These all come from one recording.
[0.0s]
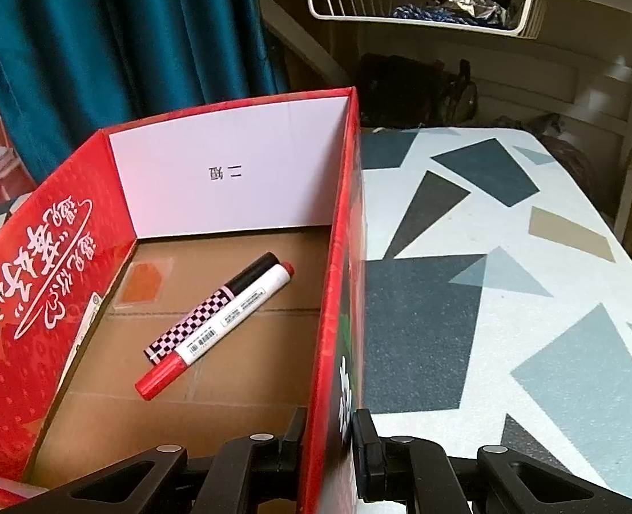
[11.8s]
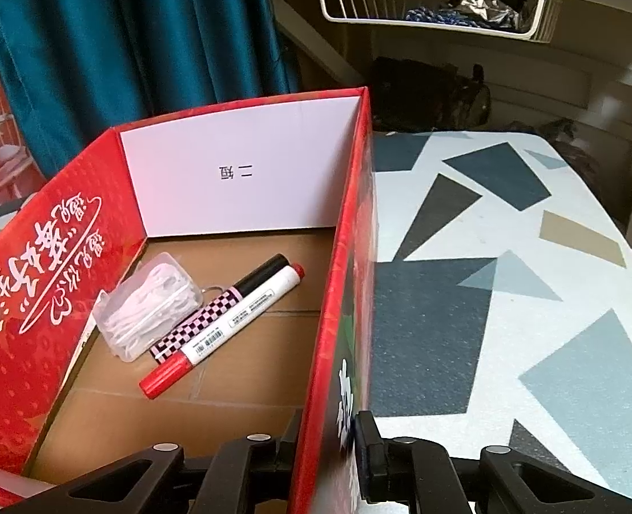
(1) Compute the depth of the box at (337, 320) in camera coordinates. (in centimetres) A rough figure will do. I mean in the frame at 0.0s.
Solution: approximately 13 cm
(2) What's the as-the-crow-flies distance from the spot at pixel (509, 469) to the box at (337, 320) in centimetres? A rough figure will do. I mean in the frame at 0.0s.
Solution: approximately 7 cm
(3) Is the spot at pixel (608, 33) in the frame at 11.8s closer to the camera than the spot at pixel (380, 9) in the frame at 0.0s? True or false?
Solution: false
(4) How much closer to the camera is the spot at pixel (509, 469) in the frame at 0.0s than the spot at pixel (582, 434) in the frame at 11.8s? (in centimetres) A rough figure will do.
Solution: 13 cm
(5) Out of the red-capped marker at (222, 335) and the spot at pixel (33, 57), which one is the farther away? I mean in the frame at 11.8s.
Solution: the spot at pixel (33, 57)
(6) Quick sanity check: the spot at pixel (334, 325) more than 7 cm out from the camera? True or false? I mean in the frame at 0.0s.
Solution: true
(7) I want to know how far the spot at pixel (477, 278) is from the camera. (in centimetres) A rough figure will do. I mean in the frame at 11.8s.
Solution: approximately 31 cm
